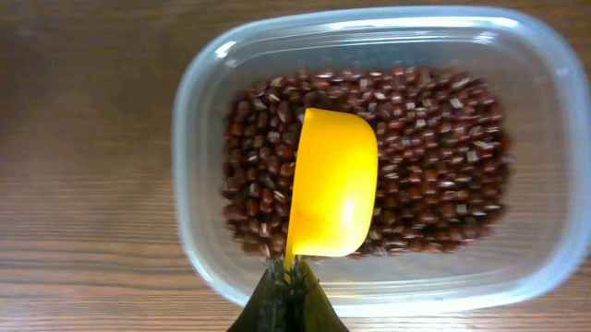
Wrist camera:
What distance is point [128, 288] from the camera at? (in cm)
The depth is 18.8 cm.

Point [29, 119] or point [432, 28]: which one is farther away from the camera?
Farther: point [29, 119]

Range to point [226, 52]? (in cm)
Close to 11.8 cm.

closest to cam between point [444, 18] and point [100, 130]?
Point [444, 18] is nearer the lens.

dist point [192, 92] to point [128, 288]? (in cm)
14.3 cm or so.

